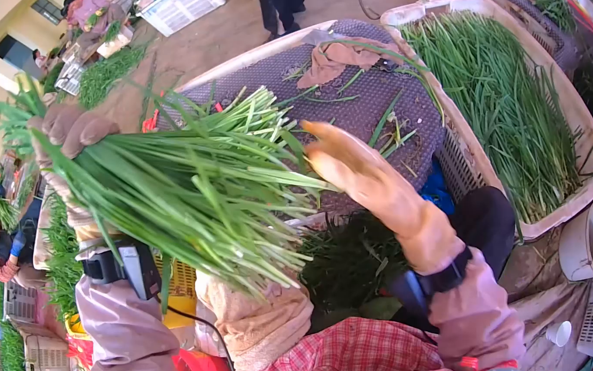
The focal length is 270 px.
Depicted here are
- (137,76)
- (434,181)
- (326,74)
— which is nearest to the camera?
(326,74)

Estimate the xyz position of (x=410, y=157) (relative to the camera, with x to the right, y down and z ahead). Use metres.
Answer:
(0.210, -0.053, 0.456)

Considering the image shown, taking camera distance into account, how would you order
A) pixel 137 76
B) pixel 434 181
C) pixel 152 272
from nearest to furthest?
pixel 152 272
pixel 434 181
pixel 137 76

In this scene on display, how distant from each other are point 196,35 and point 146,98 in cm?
57.9

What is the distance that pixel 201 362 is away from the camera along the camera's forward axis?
24.78 inches

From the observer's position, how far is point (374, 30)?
59.7 centimetres

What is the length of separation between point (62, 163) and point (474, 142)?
61.5 centimetres

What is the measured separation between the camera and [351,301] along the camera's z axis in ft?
2.055

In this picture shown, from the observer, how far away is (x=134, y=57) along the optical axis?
1.830m

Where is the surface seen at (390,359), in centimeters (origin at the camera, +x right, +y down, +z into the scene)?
(13.6, 22.2, 28.4)

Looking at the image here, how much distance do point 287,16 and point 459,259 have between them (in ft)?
4.239

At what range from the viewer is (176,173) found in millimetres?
217

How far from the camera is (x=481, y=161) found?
16.61 inches

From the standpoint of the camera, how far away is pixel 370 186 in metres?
0.253

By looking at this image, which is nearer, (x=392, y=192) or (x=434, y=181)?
(x=392, y=192)

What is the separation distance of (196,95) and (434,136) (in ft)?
2.032

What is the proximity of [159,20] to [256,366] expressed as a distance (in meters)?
2.214

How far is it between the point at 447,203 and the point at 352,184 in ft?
2.088

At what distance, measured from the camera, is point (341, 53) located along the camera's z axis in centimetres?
55.7

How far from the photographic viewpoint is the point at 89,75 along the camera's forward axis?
176.3 cm

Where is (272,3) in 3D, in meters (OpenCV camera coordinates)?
(-0.068, -0.858, 1.048)

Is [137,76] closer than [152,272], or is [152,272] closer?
[152,272]
